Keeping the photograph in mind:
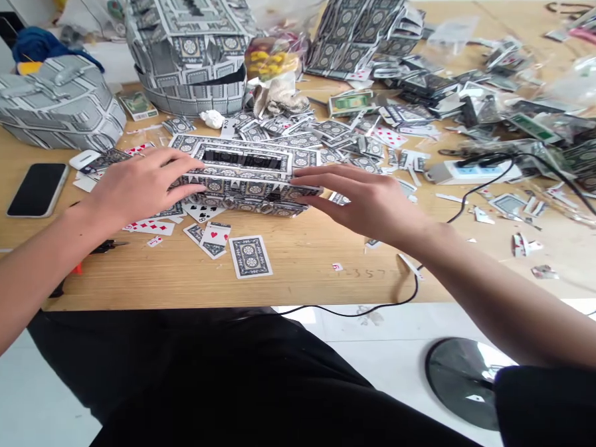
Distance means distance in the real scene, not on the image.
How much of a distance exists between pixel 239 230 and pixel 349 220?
0.552 feet

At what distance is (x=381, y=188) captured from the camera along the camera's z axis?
243 mm

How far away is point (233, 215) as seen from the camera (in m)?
0.353

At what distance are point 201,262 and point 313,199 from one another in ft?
0.679

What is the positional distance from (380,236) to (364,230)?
0.017 meters

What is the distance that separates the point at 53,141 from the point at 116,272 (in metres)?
0.376

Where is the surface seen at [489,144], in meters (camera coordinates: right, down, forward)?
(0.374, -0.225, 0.612)

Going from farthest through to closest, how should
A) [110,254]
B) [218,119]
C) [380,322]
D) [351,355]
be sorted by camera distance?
[380,322], [351,355], [218,119], [110,254]

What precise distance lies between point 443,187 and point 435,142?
146 millimetres

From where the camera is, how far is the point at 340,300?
0.354 meters

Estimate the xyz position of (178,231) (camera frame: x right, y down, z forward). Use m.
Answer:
(-0.196, 0.019, 0.309)

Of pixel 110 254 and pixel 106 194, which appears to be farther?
pixel 110 254

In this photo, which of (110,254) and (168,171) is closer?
(168,171)

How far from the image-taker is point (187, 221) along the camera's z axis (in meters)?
0.320

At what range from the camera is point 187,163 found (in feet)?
0.697

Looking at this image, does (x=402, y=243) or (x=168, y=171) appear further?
(x=402, y=243)

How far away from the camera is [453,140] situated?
0.609m

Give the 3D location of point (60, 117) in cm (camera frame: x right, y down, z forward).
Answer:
(-36.6, -22.9, 22.0)

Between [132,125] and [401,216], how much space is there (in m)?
0.546

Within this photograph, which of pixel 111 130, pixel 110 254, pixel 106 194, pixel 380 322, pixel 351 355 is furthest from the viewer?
pixel 380 322

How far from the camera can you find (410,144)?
0.558 meters

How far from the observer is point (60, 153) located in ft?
0.914

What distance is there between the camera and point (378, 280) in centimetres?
39.3
